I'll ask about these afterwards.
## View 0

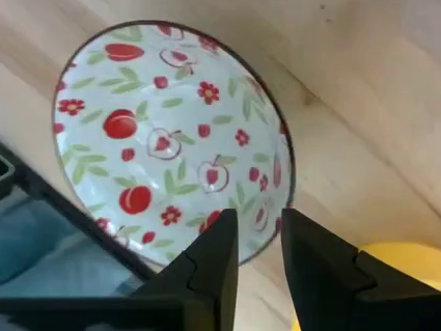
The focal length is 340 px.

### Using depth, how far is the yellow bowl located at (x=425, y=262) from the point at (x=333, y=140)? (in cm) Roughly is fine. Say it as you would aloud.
eight centimetres

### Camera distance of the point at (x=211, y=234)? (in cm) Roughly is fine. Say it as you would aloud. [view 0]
eight centimetres

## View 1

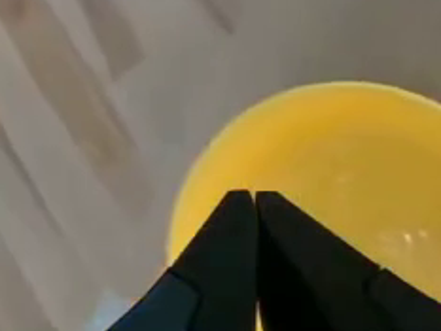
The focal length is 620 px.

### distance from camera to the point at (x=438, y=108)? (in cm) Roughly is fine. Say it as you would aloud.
nineteen centimetres

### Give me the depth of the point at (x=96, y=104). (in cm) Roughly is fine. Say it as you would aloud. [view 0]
seventeen centimetres

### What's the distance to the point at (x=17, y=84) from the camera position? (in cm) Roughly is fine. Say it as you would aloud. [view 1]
forty-seven centimetres

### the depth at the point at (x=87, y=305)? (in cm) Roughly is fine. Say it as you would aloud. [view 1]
forty-five centimetres

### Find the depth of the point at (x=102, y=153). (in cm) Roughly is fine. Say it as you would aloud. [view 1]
forty-four centimetres

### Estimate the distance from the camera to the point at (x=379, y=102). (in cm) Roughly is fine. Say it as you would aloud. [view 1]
twenty centimetres

